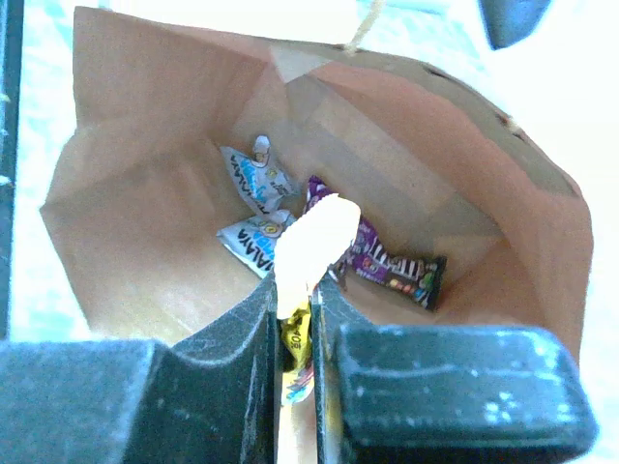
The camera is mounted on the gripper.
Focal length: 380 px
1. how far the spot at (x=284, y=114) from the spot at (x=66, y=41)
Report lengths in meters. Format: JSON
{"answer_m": 0.256}
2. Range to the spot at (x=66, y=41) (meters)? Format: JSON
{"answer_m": 0.422}
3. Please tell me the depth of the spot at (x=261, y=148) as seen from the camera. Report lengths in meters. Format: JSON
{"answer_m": 0.439}
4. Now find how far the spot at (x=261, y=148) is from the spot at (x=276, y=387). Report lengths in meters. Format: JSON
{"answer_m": 0.364}
